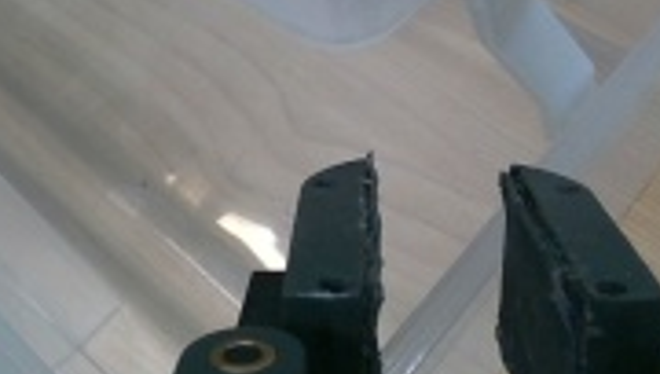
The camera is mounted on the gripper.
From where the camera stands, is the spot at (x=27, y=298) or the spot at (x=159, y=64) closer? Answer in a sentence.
Depth-wise, of the spot at (x=27, y=298) and the spot at (x=159, y=64), the nearer is the spot at (x=27, y=298).

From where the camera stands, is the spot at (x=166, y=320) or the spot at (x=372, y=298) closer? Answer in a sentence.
Depth-wise, of the spot at (x=166, y=320) and the spot at (x=372, y=298), the nearer is the spot at (x=372, y=298).

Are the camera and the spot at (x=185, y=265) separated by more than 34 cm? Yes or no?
no

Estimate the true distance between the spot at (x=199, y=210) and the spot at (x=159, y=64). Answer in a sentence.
The distance from the spot at (x=199, y=210) to the spot at (x=159, y=64) is 6.2 cm.

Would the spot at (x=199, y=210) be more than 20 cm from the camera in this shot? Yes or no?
yes

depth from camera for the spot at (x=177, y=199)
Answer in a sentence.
From the lens, the spot at (x=177, y=199) is about 24.3 cm away.

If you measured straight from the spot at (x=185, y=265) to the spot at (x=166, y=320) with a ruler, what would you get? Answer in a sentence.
The real-world distance between the spot at (x=185, y=265) and the spot at (x=166, y=320) is approximately 1.7 cm.

